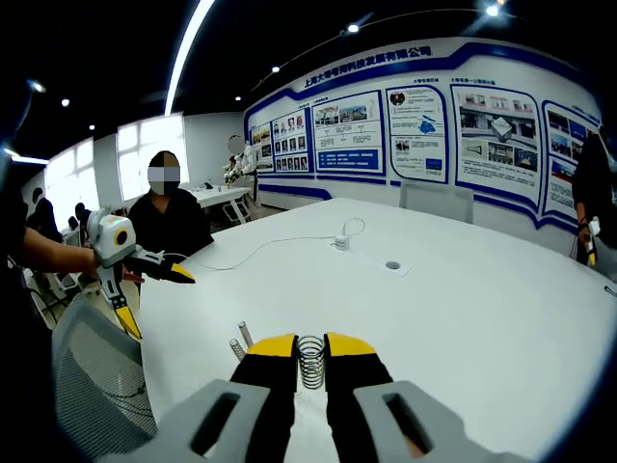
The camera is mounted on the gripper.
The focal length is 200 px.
Question: Has the spot at pixel x=212, y=300 got more than 60 centimeters of space between it and the camera? (yes/no)
Answer: No

Question: Where along the depth axis is the spot at pixel x=430, y=282, counting from the camera? Round it.
Answer: About 41 centimeters

Question: Guess how far the spot at pixel x=368, y=87 is from the lens. Round it.
Answer: About 185 centimeters

